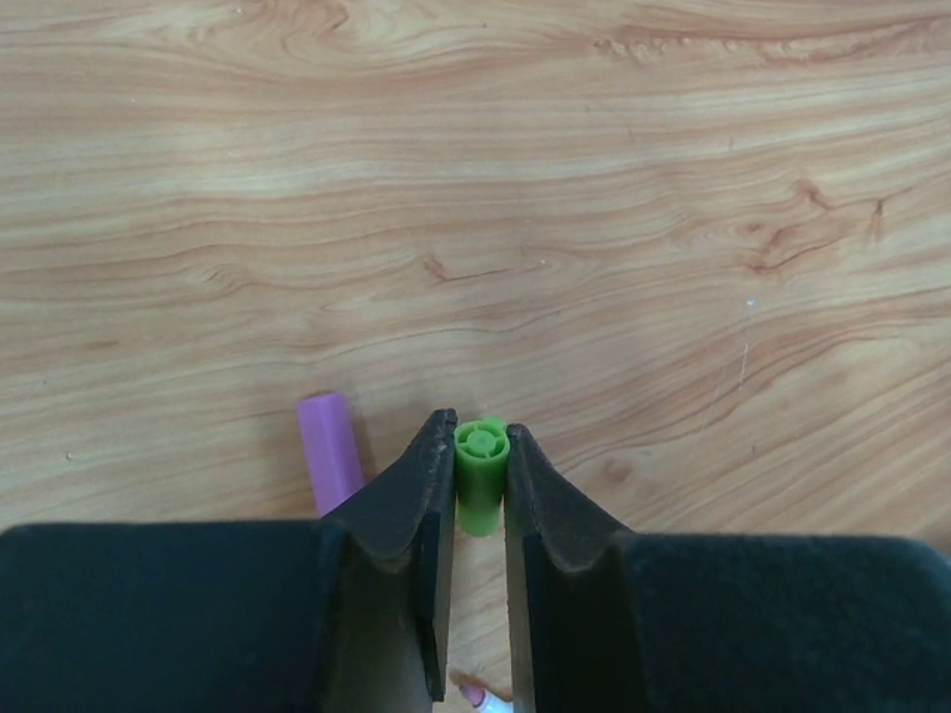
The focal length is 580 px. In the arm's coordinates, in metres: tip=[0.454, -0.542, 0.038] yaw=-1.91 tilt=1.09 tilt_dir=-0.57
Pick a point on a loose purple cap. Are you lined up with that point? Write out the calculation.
Loose purple cap: pixel (329, 450)
Spot straight below the gripper: (461, 435)
Offset right in the image ≈ -0.038 m
Offset up in the image ≈ -0.005 m
Image right, in the arm's axes = (cos(yaw), sin(yaw)) = (cos(-1.91), sin(-1.91)) = (-0.333, -0.943)
Image up, in the arm's axes = (-sin(yaw), cos(yaw)) = (0.943, -0.333)
Move = offset right · image right + offset up · image up = -0.038 · (-0.333, -0.943) + (-0.005) · (0.943, -0.333) = (0.008, 0.037) m
Target = tip + move = (0.454, -0.542) + (0.008, 0.037) = (0.462, -0.505) m
Length of the move = √(0.008² + 0.037²) = 0.038 m
Lined up (within 0.02 m)? 0.038 ≥ 0.02, so no
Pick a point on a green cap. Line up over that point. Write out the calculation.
Green cap: pixel (479, 473)
Spot straight below the gripper: (461, 435)
Offset right in the image ≈ -0.010 m (measured in the arm's xy plane; from this camera angle, the point appears right of the landing spot)
Offset up in the image ≈ -0.009 m
Image right, in the arm's axes = (cos(yaw), sin(yaw)) = (cos(-1.91), sin(-1.91)) = (-0.333, -0.943)
Image up, in the arm's axes = (-sin(yaw), cos(yaw)) = (0.943, -0.333)
Move = offset right · image right + offset up · image up = -0.010 · (-0.333, -0.943) + (-0.009) · (0.943, -0.333) = (-0.005, 0.012) m
Target = tip + move = (0.454, -0.542) + (-0.005, 0.012) = (0.449, -0.530) m
Length of the move = √((-0.005)² + 0.012²) = 0.013 m
Already lined up (within 0.02 m)? 0.013 < 0.02, so yes
